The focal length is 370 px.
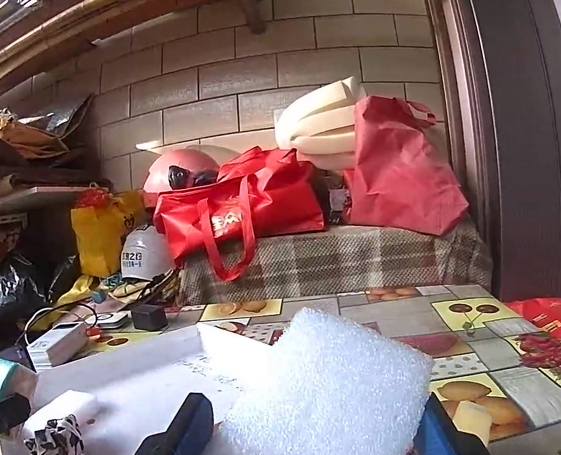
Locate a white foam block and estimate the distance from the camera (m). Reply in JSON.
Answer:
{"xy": [310, 436], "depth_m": 0.089}

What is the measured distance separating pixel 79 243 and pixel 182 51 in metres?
0.748

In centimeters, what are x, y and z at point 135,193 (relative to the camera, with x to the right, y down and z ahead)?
(-48.5, -12.8, 119.1)

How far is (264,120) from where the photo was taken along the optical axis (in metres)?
1.188

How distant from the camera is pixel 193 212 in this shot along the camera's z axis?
888 mm

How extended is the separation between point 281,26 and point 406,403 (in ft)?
4.314

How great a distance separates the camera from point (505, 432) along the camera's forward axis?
23.1 cm

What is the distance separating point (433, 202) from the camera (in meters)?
0.740

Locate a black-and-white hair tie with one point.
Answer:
(54, 443)

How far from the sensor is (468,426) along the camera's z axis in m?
0.173

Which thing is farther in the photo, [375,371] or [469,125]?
[469,125]

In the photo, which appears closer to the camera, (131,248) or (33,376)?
(33,376)

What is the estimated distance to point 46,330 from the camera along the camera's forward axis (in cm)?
104.3

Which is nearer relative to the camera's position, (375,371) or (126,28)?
(375,371)

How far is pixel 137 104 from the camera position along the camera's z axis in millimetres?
1251

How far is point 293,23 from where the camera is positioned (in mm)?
1161

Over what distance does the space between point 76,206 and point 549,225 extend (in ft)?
4.084

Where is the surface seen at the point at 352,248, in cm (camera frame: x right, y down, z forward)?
(15.9, 4.5, 81.9)

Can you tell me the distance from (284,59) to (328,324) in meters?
1.217
